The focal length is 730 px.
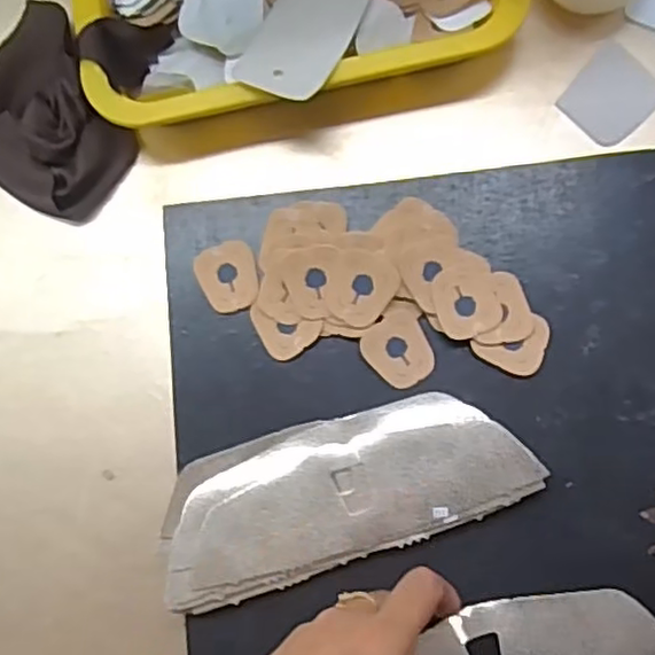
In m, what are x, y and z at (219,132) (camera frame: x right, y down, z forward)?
(-0.067, -0.120, 0.453)

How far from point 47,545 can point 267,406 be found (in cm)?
15.5

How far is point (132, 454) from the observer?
0.426 meters

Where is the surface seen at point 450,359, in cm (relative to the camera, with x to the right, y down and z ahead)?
(6.6, 1.8, 39.8)

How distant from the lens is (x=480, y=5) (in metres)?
0.426

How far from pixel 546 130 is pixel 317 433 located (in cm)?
22.4

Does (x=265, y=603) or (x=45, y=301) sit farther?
(x=45, y=301)

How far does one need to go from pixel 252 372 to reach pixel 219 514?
0.263 ft

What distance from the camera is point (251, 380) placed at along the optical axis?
0.406 meters

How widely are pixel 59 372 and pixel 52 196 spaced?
10.6 cm

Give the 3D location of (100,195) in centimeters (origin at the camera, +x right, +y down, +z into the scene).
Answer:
(-14.0, -8.1, 44.9)

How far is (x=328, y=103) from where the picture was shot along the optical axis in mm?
451

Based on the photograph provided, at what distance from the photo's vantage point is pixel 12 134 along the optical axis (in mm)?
445

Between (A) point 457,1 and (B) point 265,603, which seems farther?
(A) point 457,1

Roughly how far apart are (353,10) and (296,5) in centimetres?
3.4

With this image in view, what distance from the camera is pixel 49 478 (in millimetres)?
424

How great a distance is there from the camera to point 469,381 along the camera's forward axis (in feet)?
1.295

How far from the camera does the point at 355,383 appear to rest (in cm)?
39.8

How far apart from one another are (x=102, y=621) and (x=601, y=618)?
27.5 cm

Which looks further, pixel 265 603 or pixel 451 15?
pixel 451 15

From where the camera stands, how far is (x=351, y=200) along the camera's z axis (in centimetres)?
41.7
